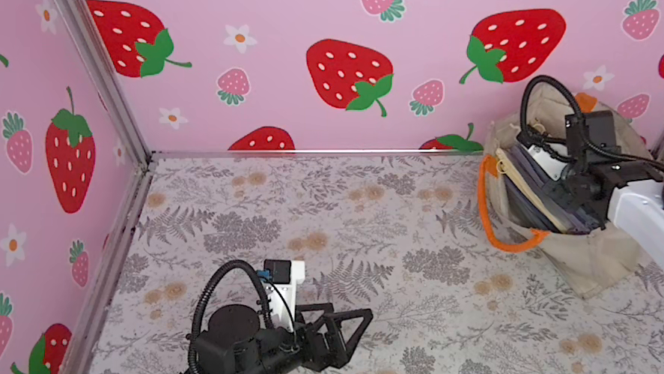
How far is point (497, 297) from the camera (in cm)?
101.0
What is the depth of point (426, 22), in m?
1.027
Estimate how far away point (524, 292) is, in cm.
101.4
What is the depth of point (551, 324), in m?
0.977
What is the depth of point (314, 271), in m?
1.046
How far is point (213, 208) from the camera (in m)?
1.146
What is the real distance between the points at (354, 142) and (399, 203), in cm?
19.6
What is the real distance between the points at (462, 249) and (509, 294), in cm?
12.7
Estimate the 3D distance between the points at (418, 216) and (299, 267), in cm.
46.6
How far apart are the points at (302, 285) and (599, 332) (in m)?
0.542
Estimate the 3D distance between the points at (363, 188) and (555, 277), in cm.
43.2
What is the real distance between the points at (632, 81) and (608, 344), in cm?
54.7
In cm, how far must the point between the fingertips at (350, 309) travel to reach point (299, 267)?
10.9
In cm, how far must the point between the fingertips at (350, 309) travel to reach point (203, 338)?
23.4
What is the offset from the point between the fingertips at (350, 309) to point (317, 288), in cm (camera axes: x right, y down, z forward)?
-7.3, 0.7, 25.1
